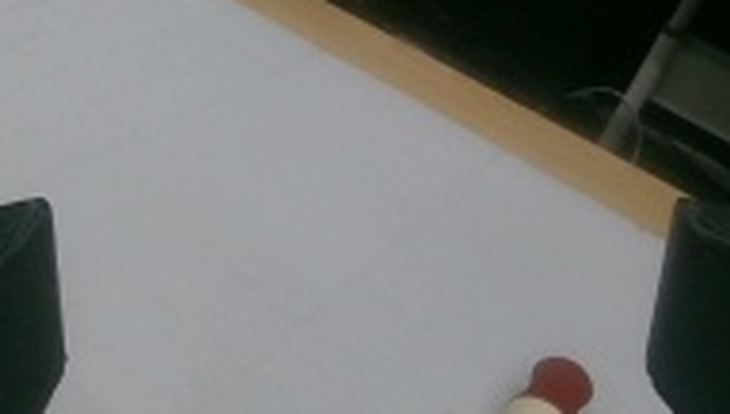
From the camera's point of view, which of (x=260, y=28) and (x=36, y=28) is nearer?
(x=36, y=28)

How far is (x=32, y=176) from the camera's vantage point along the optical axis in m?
0.32

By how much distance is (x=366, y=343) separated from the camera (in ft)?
1.00

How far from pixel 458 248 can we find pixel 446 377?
0.259ft

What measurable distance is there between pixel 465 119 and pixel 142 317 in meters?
0.27

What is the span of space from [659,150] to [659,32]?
0.24 m

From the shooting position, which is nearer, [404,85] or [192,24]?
[192,24]

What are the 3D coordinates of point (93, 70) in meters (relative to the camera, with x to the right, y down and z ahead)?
(-0.134, -0.067, 0.397)

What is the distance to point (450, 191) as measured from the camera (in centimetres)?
40.1

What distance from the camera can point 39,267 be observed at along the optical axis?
0.09 meters

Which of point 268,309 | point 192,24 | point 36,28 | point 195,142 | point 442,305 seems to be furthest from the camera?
point 192,24

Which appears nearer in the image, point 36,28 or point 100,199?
point 100,199

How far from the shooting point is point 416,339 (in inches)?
12.40

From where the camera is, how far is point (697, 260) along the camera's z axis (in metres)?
0.09

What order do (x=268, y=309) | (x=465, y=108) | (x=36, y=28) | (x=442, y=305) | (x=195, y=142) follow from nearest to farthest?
(x=268, y=309) → (x=442, y=305) → (x=195, y=142) → (x=36, y=28) → (x=465, y=108)

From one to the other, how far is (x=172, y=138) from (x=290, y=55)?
0.12 m

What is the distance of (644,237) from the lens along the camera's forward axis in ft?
1.39

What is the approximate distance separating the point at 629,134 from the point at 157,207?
149.0 cm

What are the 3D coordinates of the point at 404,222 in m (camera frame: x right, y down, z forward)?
(0.017, 0.007, 0.373)

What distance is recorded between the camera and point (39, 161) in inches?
13.04

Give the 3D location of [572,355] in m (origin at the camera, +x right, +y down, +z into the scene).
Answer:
(0.081, 0.059, 0.335)

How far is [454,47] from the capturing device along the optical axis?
198.5 cm

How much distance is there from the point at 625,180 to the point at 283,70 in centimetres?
20.9
